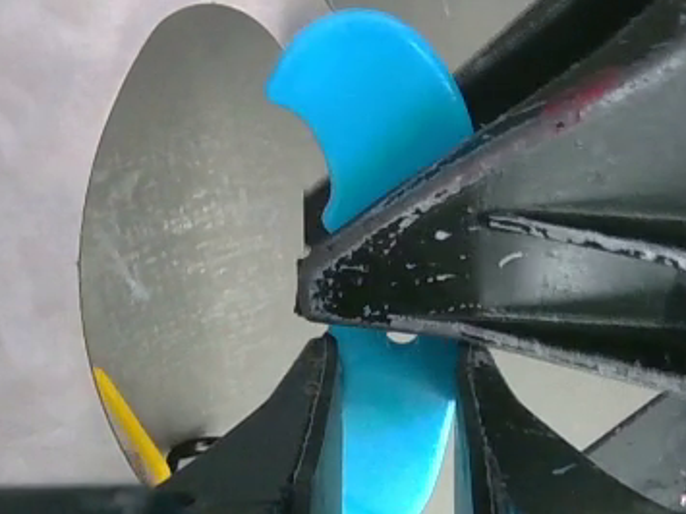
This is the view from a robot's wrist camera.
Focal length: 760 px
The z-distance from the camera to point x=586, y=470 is 8.2 cm.
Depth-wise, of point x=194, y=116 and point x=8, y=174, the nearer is point x=8, y=174.
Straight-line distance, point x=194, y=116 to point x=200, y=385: 8.5 cm.
